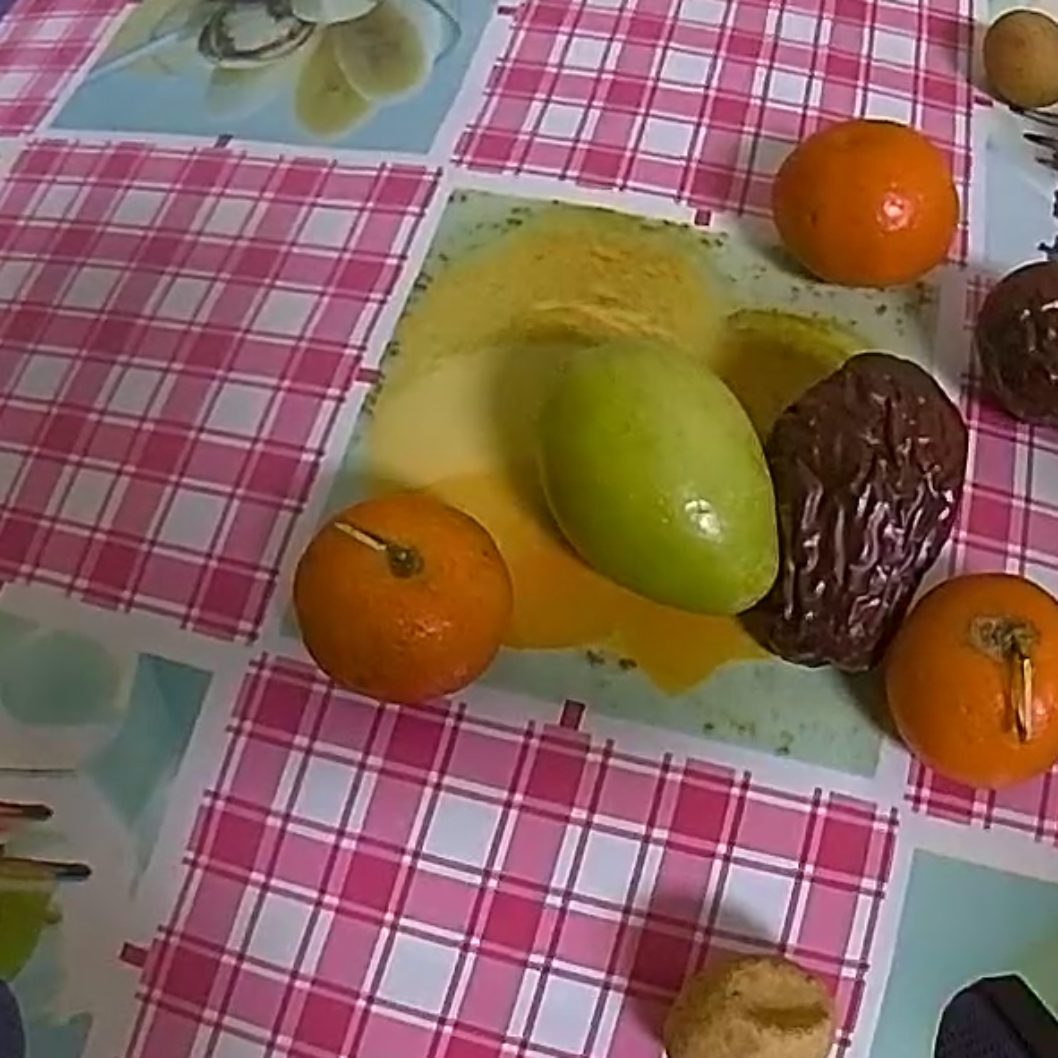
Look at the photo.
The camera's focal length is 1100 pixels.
**Question:** Treated as a south-up map, would the green fruit at (654, 480) lie to the south of the small round tan fruit at (754, 1030)?
(A) no (B) yes
**Answer:** (B) yes

**Question:** If a tool sweeps the small round tan fruit at (754, 1030) leftward in the camera image, does the small round tan fruit at (754, 1030) get closer to the orange at (983, 665)?
(A) no (B) yes
**Answer:** (A) no

**Question:** A person stands opposite the camera, facing it. Is 'reach left from the orange at (983, 665)' the right advice for getting the small round tan fruit at (754, 1030)?
(A) no (B) yes
**Answer:** (A) no

**Question:** If the items were numbered upward starting from the bottom of the picture, which of the orange at (983, 665) or the green fruit at (654, 480) gets the smaller number?
(A) the orange (B) the green fruit
**Answer:** (A) the orange

